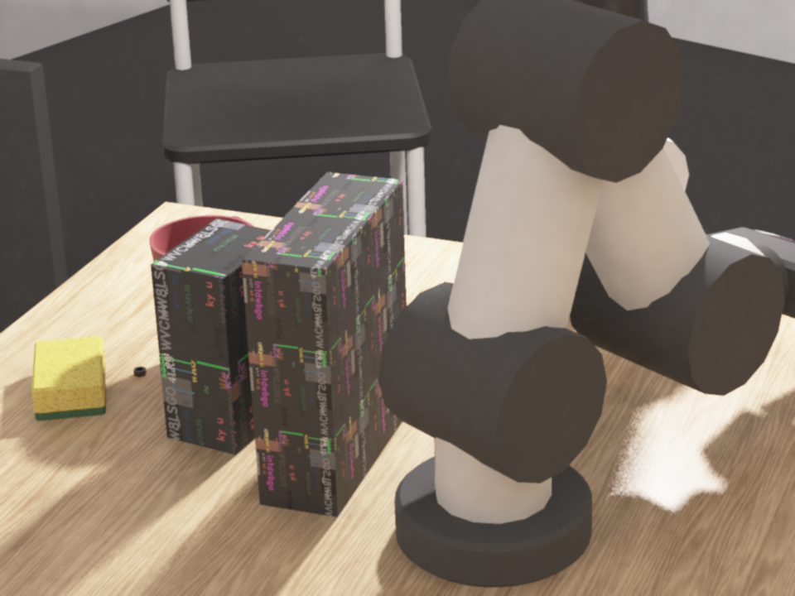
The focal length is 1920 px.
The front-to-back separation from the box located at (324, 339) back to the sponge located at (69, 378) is 0.20 m.
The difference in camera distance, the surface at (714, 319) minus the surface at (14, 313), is -1.81 m.
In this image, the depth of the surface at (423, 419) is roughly 1.29 m.
